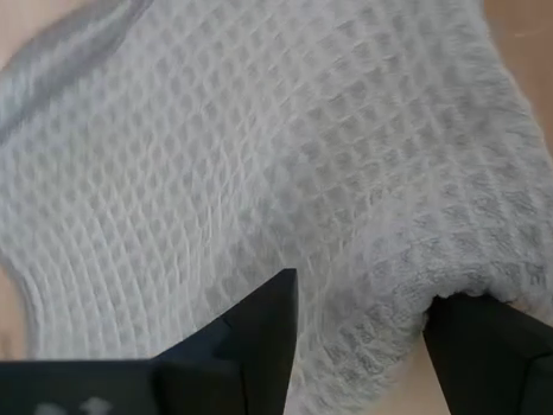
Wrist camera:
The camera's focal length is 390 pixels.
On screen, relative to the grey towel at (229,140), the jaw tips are lower.
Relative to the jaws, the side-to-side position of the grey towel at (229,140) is 4.2 cm left.
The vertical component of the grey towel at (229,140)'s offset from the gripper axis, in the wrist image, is 3.5 cm up.
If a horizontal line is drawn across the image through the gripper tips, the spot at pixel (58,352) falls below it.
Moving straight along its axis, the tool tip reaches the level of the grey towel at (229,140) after 3.9 cm.
